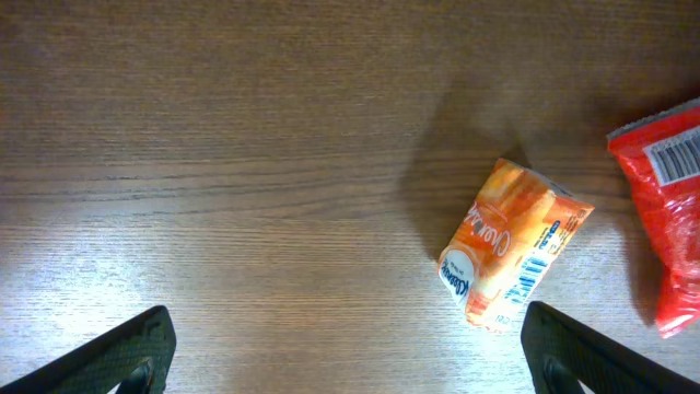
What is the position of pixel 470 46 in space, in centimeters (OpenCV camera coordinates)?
(5.9, -7.4, 17.3)

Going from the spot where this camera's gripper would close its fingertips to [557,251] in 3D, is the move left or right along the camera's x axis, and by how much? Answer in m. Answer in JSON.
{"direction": "right", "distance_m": 0.092}

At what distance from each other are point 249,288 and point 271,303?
17mm

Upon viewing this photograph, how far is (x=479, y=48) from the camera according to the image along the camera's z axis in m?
0.173

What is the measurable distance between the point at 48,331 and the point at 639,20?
37.5 cm

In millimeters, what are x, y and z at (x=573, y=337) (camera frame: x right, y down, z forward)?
(47, 30, 75)

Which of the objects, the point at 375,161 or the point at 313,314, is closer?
the point at 375,161

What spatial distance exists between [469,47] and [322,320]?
17.9 centimetres

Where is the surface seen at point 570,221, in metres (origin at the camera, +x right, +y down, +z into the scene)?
(0.093, 0.010, 0.150)

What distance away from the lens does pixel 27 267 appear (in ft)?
0.665

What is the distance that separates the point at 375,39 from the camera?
169 millimetres

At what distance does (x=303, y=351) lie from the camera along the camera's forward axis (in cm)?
23.8

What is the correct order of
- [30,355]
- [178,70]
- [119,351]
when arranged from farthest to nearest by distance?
[30,355], [178,70], [119,351]

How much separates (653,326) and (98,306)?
1.215 ft

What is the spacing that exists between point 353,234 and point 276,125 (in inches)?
2.97

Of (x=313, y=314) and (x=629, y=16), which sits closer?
(x=629, y=16)

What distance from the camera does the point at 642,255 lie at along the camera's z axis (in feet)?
0.739

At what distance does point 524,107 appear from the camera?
0.607 feet

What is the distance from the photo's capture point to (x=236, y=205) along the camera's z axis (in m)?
0.196

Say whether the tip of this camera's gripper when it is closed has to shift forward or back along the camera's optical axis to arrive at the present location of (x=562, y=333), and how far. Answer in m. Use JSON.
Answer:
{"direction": "back", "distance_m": 0.017}

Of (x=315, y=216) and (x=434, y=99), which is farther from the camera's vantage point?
(x=315, y=216)

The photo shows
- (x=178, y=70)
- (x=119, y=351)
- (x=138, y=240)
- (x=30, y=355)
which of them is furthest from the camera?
(x=30, y=355)

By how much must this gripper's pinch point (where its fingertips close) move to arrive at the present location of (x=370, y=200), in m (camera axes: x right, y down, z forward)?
(0.012, -0.032, 0.105)

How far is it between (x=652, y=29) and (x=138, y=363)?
0.250 meters

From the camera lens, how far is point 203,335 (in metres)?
0.228

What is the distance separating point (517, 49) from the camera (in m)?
0.174

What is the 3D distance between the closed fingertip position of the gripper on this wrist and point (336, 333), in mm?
149
